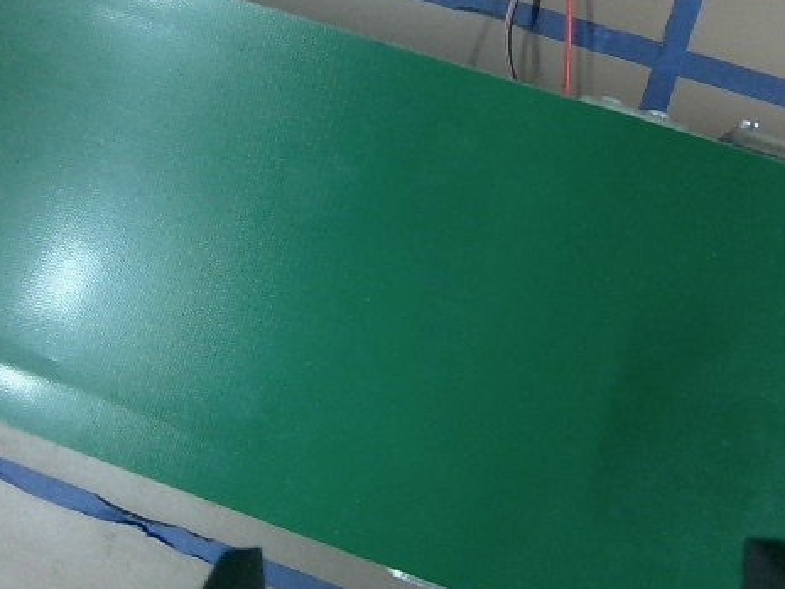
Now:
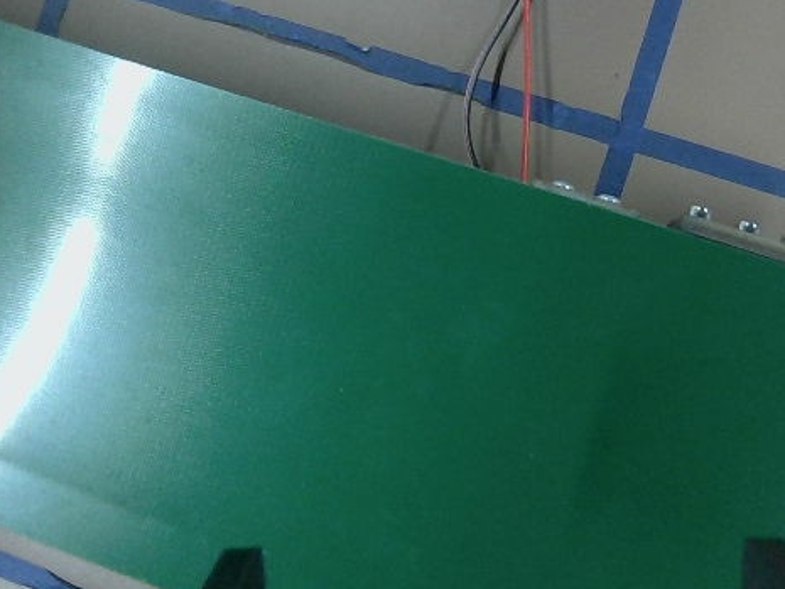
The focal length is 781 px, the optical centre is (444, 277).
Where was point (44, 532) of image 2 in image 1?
[99, 448]
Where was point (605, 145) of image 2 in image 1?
[646, 68]
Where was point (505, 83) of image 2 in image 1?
[545, 6]
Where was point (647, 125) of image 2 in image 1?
[690, 48]
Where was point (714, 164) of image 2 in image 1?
[758, 87]
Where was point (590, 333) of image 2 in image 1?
[638, 248]
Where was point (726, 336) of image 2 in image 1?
[776, 251]
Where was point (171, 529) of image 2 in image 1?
[223, 444]
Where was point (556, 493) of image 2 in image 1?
[603, 407]
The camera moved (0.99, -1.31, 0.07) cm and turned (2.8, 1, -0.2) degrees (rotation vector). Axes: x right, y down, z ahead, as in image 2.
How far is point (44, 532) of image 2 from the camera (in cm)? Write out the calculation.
Match in image 1: (99, 448)
Lens distortion: small
Without the rotation = (99, 448) rotated by (-2.8, -1, 0.2) degrees = (78, 489)
Shift in y = 489 - 532 = -43 px
Pixels from centre = 489 - 277 = 212 px
Depth = (focal length * move down - pixels from centre * move ahead) / shift = (781 * (-1.31) - 212 * 0.07) / (-43) = (-1023.11 - 14.84) / (-43) = -1037.95 / (-43) = 24.1 cm
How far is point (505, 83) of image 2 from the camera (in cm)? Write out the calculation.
Match in image 1: (545, 6)
Lens distortion: small
Without the rotation = (545, 6) rotated by (-2.8, -1, 0.2) degrees = (531, 49)
Shift in y = 49 - 83 = -34 px
Pixels from centre = 49 - 277 = -228 px
Depth = (focal length * move down - pixels from centre * move ahead) / shift = (781 * (-1.31) - (-228) * 0.07) / (-34) = (-1023.11 - (-15.96)) / (-34) = -1007.15 / (-34) = 29.6 cm
